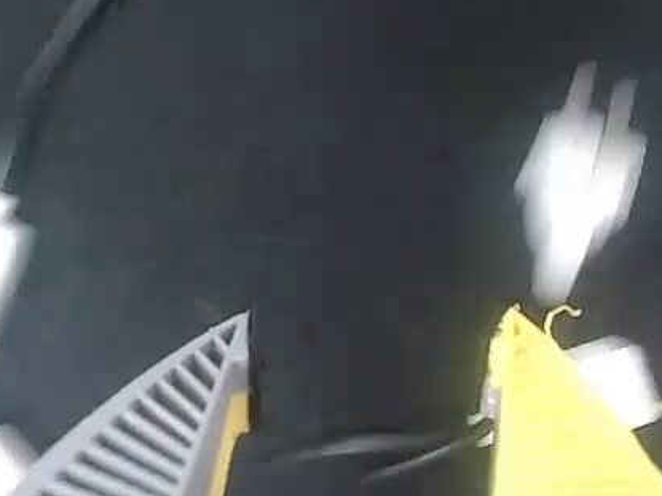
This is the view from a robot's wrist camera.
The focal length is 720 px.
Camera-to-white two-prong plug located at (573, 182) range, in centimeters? 26.7
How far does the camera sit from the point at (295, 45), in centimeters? 25.8
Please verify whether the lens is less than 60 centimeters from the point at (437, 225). yep
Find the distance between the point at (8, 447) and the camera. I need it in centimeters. 25.5
